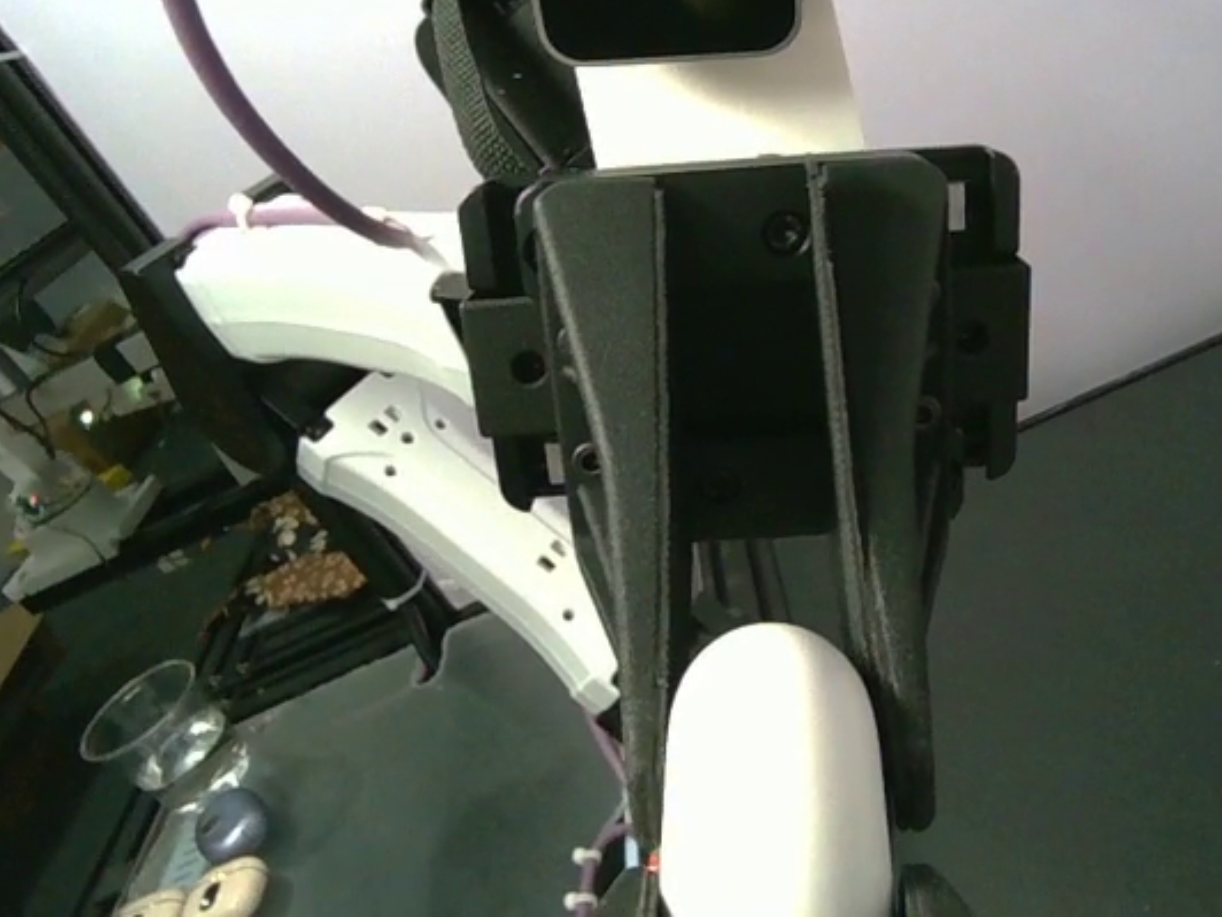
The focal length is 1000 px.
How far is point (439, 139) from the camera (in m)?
0.660
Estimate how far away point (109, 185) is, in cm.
63.6
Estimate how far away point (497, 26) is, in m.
0.224
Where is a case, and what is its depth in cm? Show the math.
Location: (775, 768)
Endpoints: (664, 769), (880, 769)
Size in the image = 880 - 664 = 216 px
True size: about 2.3 cm
Distance from the camera = focal length * true size / size in the image = 1000 * 2.3 / 216 = 10.6 cm
